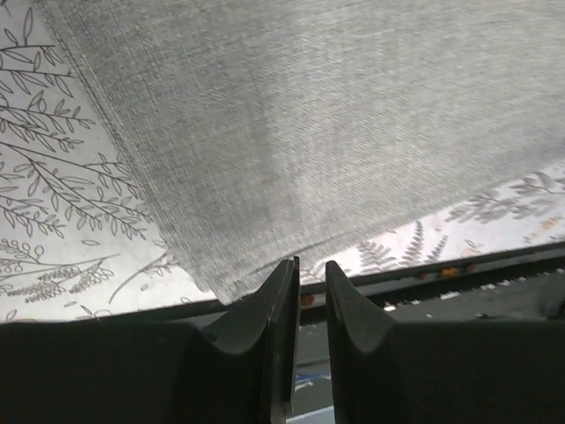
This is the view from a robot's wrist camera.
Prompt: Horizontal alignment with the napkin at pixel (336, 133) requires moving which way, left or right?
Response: Right, I think.

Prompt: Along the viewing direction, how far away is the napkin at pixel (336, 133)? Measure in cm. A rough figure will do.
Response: I'd estimate 15 cm.

